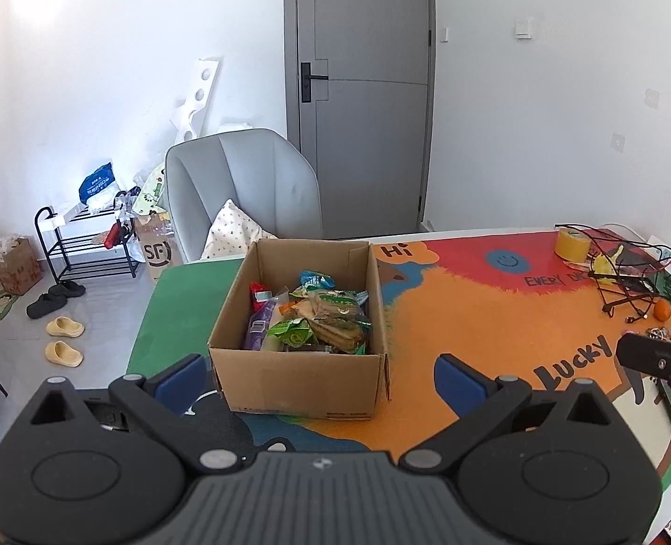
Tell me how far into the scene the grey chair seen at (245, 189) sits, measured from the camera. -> 94.8 cm.
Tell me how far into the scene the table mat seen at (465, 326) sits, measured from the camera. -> 44.3 cm.
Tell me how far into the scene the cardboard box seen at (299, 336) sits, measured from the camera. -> 35.0 cm.
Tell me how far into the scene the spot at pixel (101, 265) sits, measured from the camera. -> 184.5 cm.
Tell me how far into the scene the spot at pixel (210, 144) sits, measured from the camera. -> 88.2 cm.
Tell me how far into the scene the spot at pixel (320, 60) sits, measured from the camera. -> 160.4 cm.
